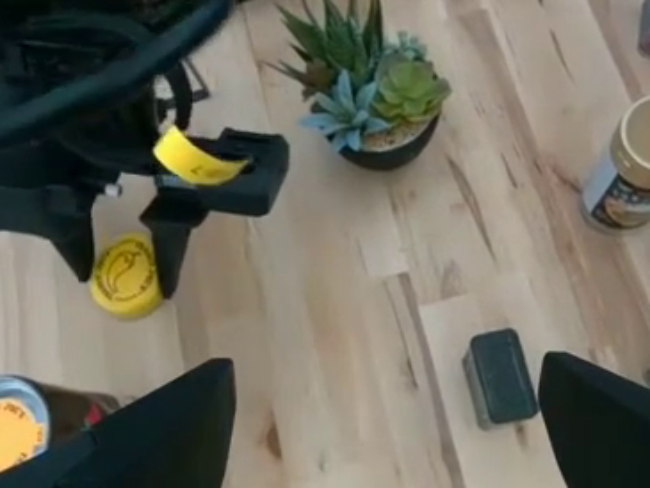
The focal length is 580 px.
After flipping this image so left swaps with right, is the yellow lid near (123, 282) on the left or right?
right
Counting everything to the gripper's right as seen by the camera, is the yellow lid one of the things counted?
no
